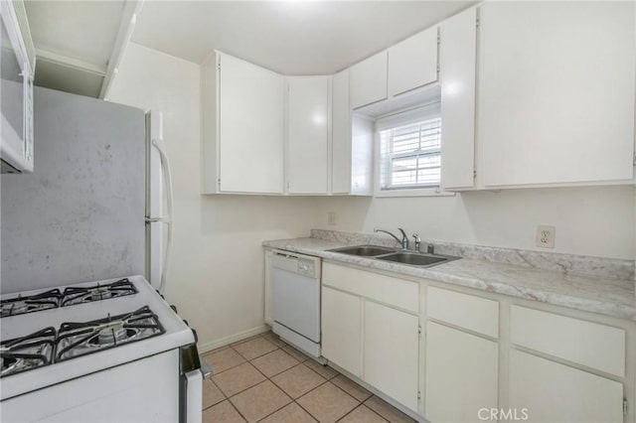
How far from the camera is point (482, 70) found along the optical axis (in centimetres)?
155

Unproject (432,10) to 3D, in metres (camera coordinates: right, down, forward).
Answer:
(0.71, -1.25, 1.72)

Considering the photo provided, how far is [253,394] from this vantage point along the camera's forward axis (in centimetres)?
186

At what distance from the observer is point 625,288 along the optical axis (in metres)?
1.22

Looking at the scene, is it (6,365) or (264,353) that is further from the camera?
(264,353)

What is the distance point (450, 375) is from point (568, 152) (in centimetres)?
123

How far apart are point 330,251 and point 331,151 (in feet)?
3.06

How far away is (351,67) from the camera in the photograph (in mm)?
2332

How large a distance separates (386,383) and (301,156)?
1.87 m

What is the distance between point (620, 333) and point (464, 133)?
1.13 m

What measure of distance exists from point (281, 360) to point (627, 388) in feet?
6.51

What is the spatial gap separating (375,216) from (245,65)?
5.64 ft

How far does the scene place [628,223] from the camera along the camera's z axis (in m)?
1.38

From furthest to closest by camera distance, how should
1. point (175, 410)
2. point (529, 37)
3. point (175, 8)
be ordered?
point (175, 8) > point (529, 37) > point (175, 410)

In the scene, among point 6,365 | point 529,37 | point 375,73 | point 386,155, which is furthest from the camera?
point 386,155

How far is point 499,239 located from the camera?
1.78 metres

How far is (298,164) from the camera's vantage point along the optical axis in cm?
254

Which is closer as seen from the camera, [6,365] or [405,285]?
[6,365]

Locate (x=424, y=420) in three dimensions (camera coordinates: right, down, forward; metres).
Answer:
(0.60, 1.18, 1.55)

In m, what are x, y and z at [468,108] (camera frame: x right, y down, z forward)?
(0.88, -0.60, 1.62)

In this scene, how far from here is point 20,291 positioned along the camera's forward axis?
1122mm

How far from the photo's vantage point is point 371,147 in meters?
2.55

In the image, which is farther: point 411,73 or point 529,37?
point 411,73
